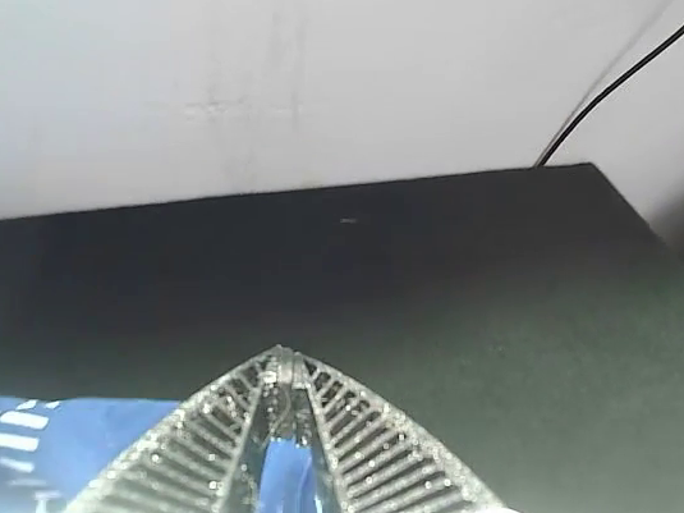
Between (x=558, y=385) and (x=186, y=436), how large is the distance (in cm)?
22.4

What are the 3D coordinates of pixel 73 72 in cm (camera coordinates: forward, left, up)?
(22.6, 10.4, 7.1)

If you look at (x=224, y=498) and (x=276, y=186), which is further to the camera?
(x=276, y=186)

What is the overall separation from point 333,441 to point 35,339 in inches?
7.29

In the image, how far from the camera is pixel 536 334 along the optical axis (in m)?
0.295

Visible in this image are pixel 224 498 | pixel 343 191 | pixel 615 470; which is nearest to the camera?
pixel 224 498

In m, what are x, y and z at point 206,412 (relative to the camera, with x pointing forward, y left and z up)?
(0.104, 0.025, -0.029)

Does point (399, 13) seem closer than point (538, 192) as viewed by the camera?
Yes

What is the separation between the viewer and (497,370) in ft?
0.902

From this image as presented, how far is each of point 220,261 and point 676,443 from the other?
0.233 m

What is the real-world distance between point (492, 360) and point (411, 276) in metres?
0.059

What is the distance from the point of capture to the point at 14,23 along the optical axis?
204mm

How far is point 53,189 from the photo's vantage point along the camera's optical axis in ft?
0.880

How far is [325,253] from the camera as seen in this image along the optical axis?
299mm

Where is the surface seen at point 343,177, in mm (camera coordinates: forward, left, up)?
(332, -1, 45)

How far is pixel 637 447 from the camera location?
0.264 meters

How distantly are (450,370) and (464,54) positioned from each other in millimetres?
156

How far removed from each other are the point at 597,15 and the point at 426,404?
0.717ft

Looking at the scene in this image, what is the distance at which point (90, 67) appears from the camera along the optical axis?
22.7 centimetres

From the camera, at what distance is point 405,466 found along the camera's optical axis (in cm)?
9.2

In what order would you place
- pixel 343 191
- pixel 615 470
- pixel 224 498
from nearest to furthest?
1. pixel 224 498
2. pixel 615 470
3. pixel 343 191

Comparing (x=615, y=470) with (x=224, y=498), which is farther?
(x=615, y=470)

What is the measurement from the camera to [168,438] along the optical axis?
0.096 m
